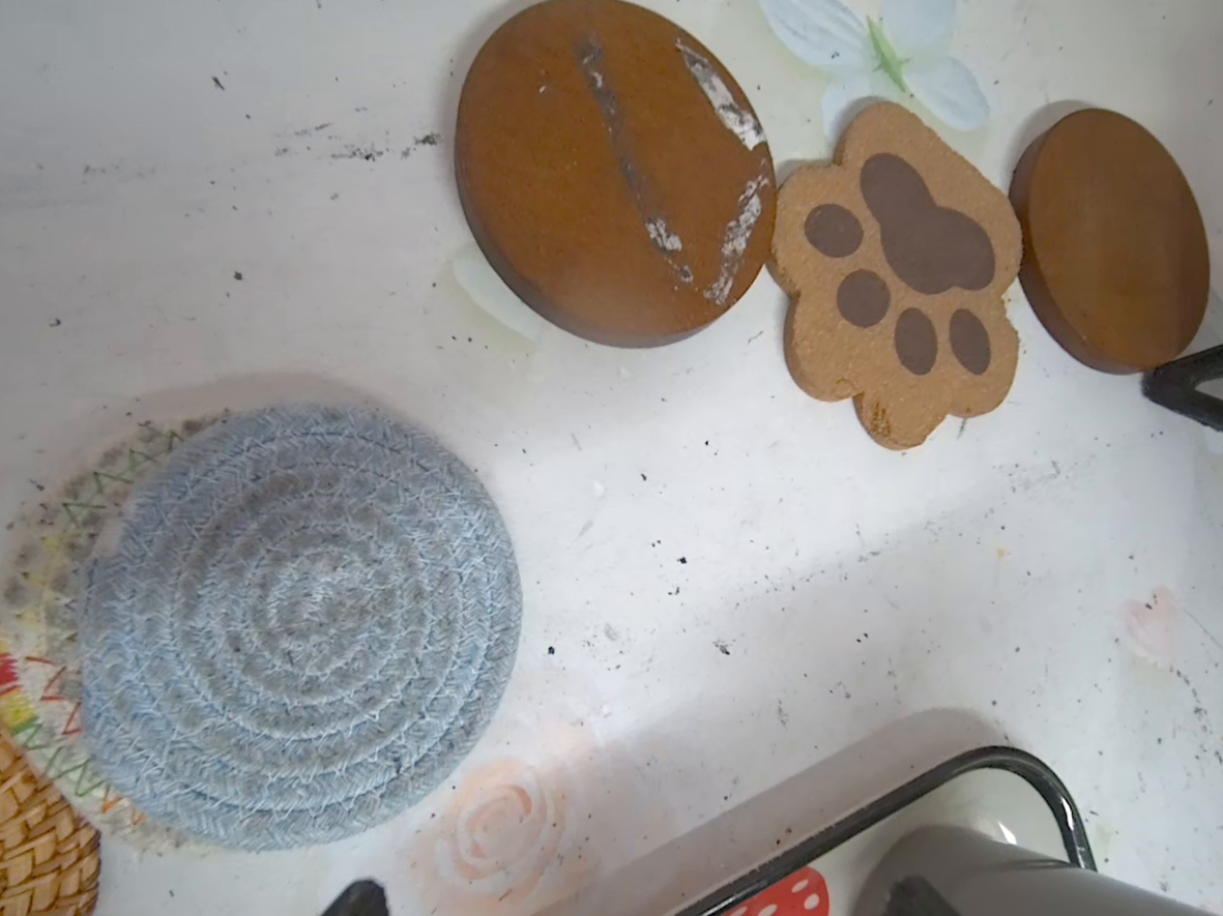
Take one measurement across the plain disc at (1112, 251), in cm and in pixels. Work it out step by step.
Real span ≈ 11.3 cm
Endpoints: (1092, 108), (1129, 373)
Apparent span = sqrt((1129 - 1092)^2 + (373 - 108)^2) = 268 px
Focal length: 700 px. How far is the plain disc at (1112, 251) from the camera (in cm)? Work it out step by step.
Depth = focal length * real span / apparent span = 700 * 11.3 / 268 = 29.5 cm
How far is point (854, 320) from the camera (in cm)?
25.9
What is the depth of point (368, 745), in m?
0.184
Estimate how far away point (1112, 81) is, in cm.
33.2
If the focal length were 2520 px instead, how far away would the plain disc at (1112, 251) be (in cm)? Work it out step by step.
Depth = focal length * real span / apparent span = 2520 * 11.3 / 268 = 106.3 cm
